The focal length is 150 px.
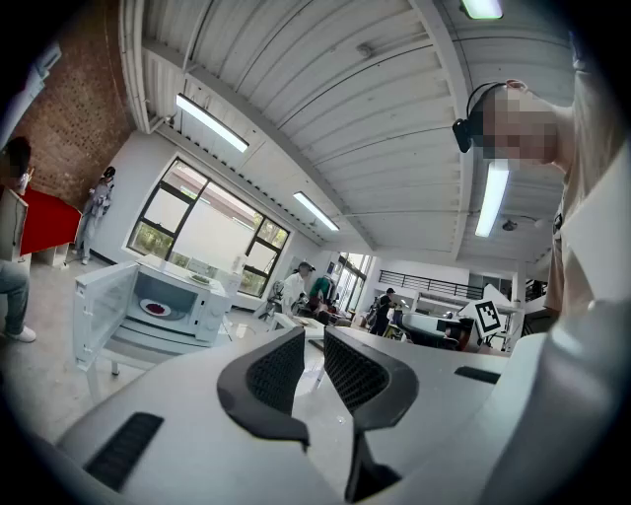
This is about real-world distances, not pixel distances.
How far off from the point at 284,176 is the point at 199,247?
248.3 cm

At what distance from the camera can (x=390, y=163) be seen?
1.547 metres

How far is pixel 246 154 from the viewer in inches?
88.44

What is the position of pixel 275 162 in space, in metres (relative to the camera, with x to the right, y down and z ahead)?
(-0.661, -1.586, 2.266)

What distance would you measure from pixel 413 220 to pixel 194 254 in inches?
179.79

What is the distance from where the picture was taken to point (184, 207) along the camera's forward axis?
2600 millimetres

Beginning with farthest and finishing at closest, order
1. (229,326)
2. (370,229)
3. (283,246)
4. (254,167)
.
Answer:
(283,246), (370,229), (254,167), (229,326)

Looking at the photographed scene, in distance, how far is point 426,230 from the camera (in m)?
2.423

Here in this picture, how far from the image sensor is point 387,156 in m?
1.476

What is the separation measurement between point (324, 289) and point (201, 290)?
4711mm

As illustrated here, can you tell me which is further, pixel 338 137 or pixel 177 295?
pixel 338 137

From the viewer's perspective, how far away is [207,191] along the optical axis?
2.908m

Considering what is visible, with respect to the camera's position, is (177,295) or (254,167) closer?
(177,295)

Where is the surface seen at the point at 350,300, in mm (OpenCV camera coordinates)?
(1576, 1977, 6303)

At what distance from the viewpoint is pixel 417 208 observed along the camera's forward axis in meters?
2.047

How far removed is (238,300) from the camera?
3.382 meters

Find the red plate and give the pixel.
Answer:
[157, 307]

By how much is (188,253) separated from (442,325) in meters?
4.004
